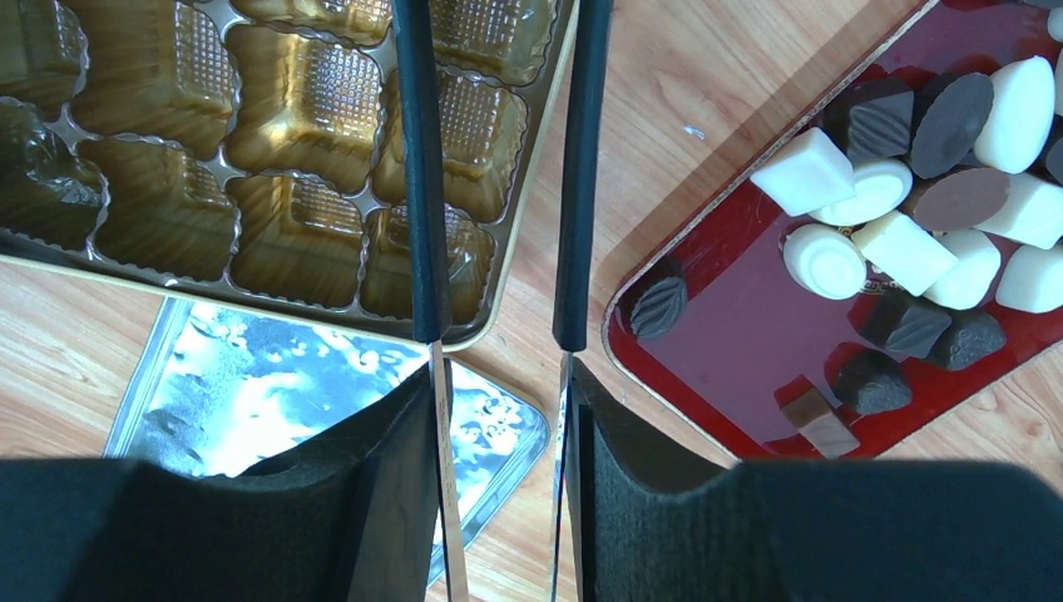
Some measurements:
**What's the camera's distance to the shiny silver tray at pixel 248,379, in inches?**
~10.2 in

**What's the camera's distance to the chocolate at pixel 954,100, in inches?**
~7.4 in

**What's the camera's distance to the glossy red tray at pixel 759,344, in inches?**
~10.1 in

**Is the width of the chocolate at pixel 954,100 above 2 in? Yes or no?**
no

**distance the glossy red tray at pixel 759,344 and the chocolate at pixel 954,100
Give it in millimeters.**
~121 mm

